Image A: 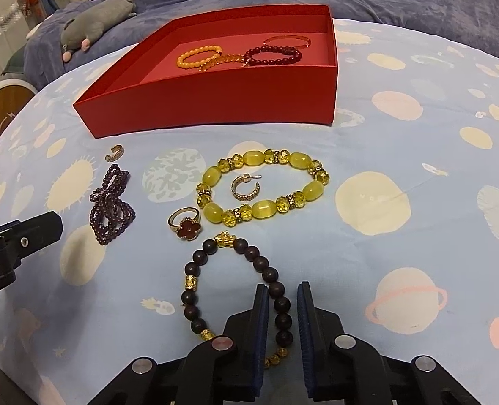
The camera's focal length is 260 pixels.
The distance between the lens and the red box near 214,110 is 19.6 centimetres.
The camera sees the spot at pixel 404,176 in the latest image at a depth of 14.9 centimetres.
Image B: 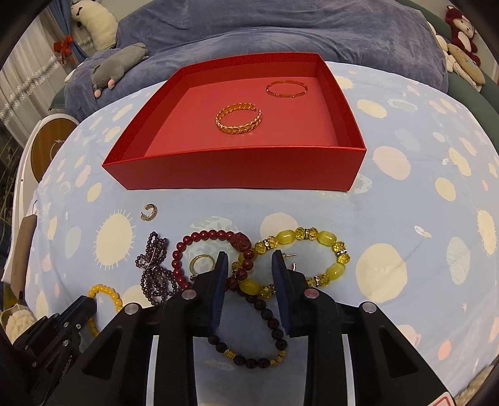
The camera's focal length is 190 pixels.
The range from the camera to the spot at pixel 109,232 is 17.3 centimetres.
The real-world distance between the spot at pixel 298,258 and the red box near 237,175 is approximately 7.9 centimetres.
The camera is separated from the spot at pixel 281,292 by 8.8 centimetres.
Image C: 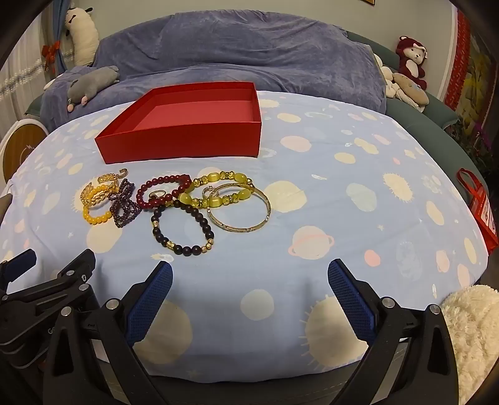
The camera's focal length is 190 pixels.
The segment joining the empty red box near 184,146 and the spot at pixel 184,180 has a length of 5.8 centimetres.
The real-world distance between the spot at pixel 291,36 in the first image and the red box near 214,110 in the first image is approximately 21.3 centimetres.
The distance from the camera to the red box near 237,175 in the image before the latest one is 15.2 centimetres.
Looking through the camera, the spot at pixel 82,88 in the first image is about 36.9 centimetres away.
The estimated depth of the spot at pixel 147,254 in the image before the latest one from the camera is 14.1 centimetres.
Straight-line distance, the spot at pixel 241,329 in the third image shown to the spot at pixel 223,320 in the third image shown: 1.5 centimetres.
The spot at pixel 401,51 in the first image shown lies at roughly 27.1 centimetres from the camera.
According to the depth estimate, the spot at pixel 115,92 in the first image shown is 18.9 centimetres from the camera.
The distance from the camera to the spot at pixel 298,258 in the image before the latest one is 13.4 centimetres.
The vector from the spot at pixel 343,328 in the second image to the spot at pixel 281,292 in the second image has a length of 3.5 centimetres.
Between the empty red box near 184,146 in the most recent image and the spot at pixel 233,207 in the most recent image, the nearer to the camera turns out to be the spot at pixel 233,207 in the most recent image.
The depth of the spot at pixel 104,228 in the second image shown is 17.8 centimetres.
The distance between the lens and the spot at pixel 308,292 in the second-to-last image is 7.7 centimetres.
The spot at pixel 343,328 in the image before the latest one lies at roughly 6.4 centimetres from the camera.
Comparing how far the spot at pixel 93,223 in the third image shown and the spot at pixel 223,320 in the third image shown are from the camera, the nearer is the spot at pixel 223,320 in the third image shown.
